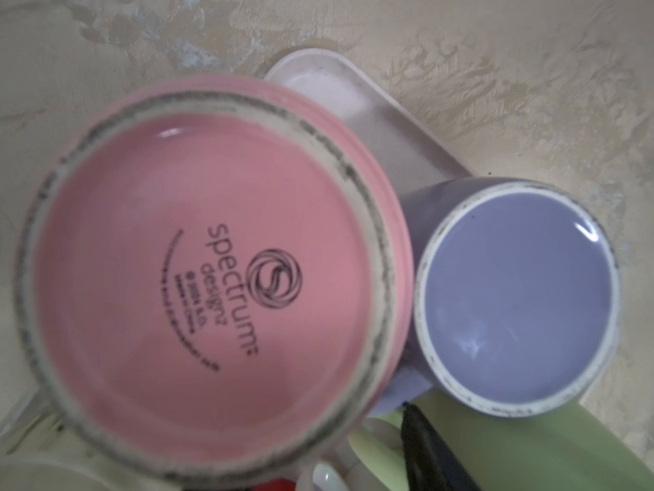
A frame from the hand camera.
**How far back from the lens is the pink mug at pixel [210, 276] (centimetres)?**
Its depth is about 5.9cm.

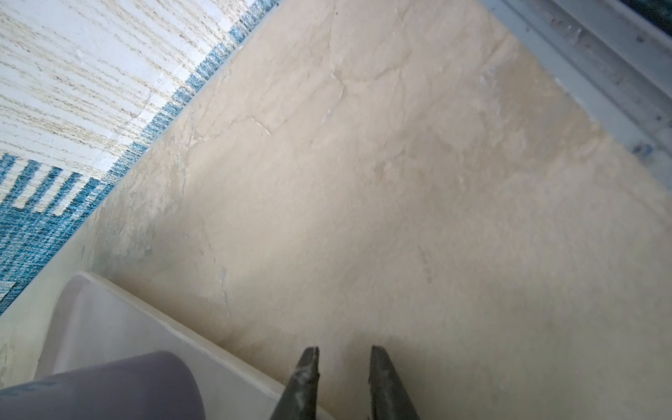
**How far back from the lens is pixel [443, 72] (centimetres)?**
Its depth is about 10.9cm.

